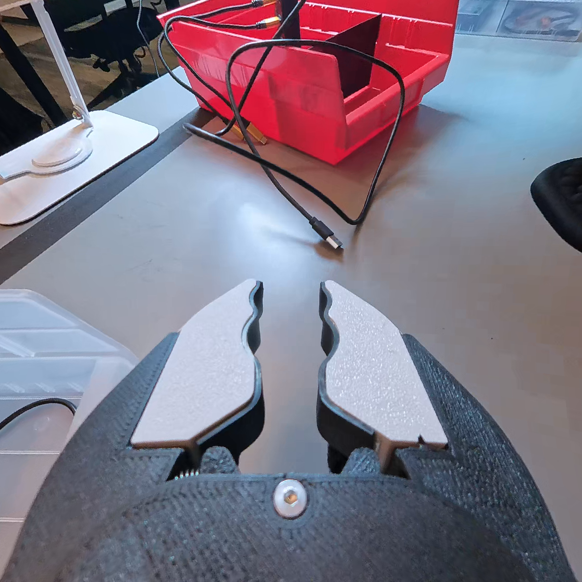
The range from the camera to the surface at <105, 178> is 358 millimeters.
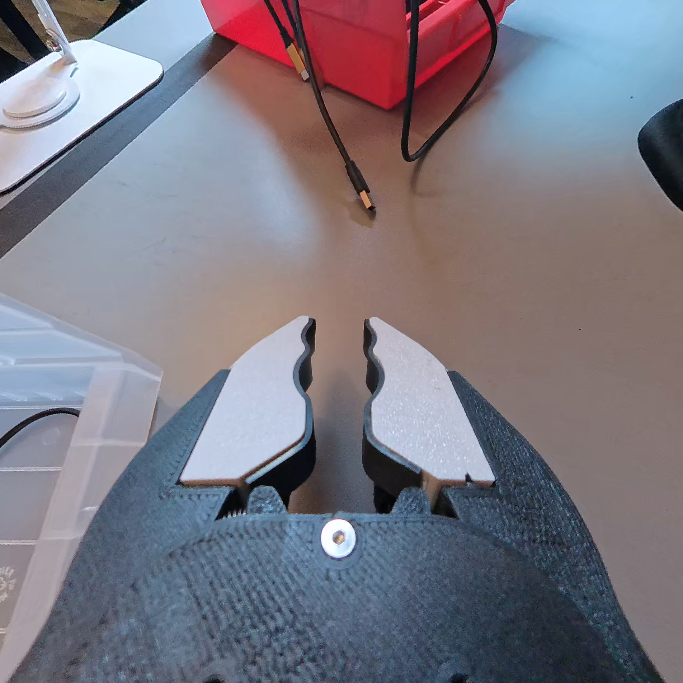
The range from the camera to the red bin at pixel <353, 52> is 237 millimeters.
